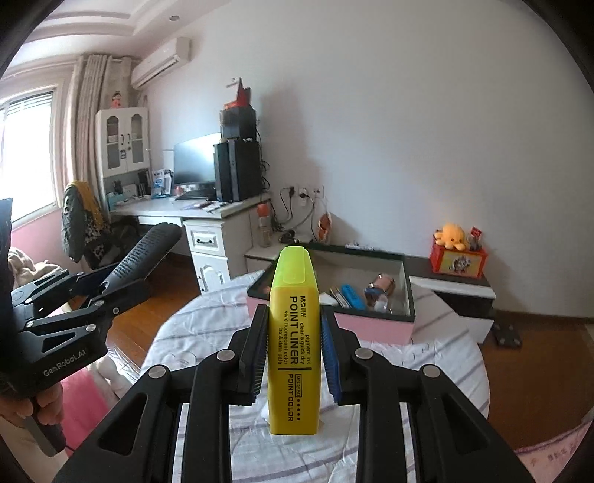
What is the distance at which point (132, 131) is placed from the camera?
1646 millimetres

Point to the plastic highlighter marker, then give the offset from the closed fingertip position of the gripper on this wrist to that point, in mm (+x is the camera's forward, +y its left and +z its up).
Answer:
[294, 346], offset (-30, 0, -5)

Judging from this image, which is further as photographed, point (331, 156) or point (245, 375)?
point (331, 156)

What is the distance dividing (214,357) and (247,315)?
1.130ft

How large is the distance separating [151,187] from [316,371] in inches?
99.13

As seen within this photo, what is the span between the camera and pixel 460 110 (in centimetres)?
86.4

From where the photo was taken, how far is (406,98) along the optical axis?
98.1cm

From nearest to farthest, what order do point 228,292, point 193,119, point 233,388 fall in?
1. point 233,388
2. point 228,292
3. point 193,119

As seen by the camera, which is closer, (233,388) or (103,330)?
(233,388)

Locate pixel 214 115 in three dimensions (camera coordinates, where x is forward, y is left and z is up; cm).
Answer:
(148.8, 61.2, 109.0)

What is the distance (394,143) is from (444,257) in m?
0.704

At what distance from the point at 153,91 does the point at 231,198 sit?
1.799m

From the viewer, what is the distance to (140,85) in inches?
60.31

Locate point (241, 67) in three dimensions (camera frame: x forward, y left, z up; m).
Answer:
(1.250, 0.378, 1.394)

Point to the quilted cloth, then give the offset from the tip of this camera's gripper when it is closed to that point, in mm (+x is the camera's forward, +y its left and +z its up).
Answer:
(438, 357), offset (145, -225, -122)

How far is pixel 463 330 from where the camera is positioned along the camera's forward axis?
313 mm

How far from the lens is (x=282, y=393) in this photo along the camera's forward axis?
0.090m

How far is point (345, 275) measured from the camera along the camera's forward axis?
0.521m

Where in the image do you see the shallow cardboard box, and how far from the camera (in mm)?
(371, 327), 322 mm

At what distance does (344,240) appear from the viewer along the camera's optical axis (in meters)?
1.474
